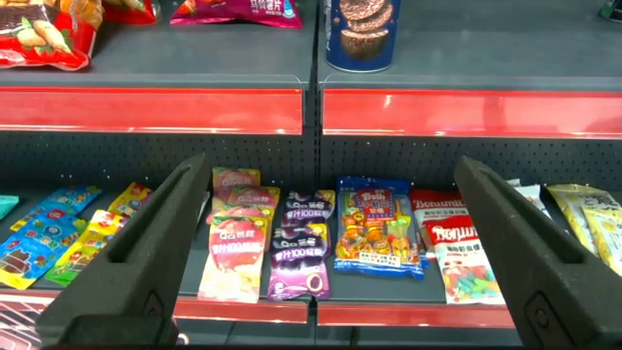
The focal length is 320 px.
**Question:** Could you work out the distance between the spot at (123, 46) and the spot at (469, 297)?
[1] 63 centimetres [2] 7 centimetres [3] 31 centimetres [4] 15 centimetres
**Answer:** 1

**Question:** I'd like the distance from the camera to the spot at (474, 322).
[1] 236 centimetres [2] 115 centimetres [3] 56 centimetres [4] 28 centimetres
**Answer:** 3

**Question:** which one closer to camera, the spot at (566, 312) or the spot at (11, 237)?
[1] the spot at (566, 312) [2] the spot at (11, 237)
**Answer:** 1

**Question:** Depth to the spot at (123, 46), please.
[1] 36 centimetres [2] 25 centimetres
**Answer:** 1

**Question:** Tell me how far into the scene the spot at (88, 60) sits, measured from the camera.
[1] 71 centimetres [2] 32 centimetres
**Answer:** 2

